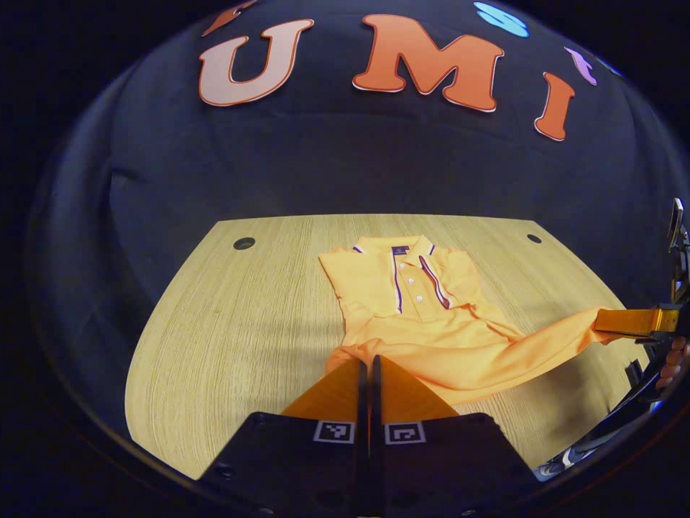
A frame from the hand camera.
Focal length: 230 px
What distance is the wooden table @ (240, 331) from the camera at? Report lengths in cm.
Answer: 32.3 cm
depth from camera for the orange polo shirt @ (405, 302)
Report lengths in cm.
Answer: 37.2 cm
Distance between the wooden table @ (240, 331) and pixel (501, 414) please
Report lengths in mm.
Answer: 402 mm
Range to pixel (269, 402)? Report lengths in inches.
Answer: 8.9 in
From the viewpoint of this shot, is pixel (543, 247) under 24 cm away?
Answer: nope
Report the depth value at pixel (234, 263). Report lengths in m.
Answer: 0.479 m
